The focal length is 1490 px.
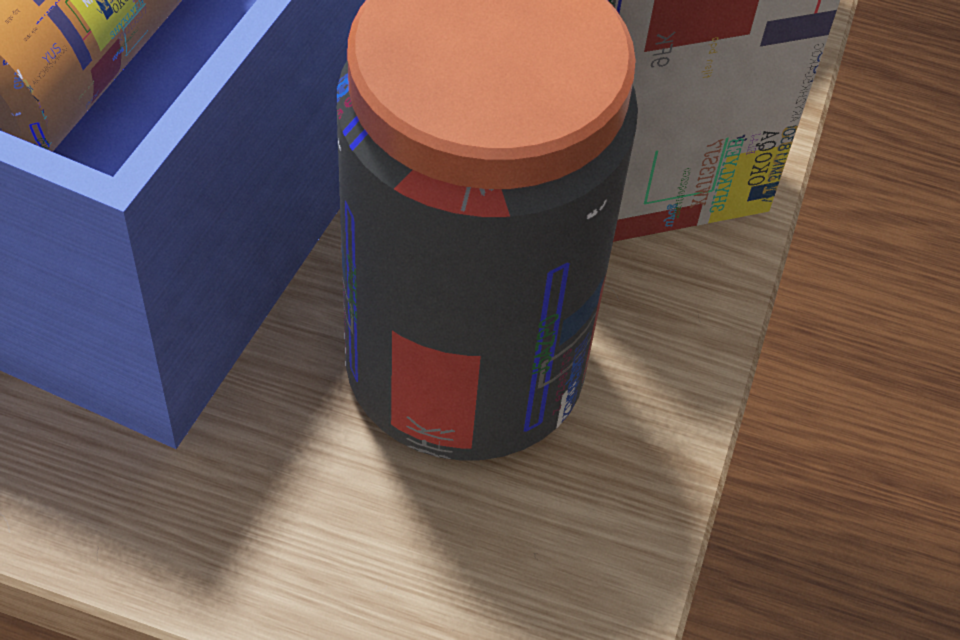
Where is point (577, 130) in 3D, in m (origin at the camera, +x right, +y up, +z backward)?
(0.024, 0.046, -0.365)

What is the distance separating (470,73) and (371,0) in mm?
36

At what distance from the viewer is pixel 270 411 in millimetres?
487

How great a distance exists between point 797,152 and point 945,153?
4.485 ft

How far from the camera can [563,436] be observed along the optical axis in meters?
0.488

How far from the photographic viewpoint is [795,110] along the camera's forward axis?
0.502 meters

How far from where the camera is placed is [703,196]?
1.730 ft

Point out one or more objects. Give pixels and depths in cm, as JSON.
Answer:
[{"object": "jar", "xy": [479, 212], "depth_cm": 37.3}]

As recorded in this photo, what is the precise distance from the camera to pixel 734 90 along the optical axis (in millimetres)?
484

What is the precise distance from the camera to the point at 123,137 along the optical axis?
0.547 metres

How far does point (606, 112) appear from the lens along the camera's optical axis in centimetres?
37.0

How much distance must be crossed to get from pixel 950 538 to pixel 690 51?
119.4 centimetres

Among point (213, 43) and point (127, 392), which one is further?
point (213, 43)

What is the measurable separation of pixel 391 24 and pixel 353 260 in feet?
0.239

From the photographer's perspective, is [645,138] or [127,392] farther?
[645,138]

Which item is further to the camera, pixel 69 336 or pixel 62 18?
pixel 62 18

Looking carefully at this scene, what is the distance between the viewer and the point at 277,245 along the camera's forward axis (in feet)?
1.616

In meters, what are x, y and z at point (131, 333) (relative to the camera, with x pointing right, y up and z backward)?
(-0.100, -0.004, -0.429)
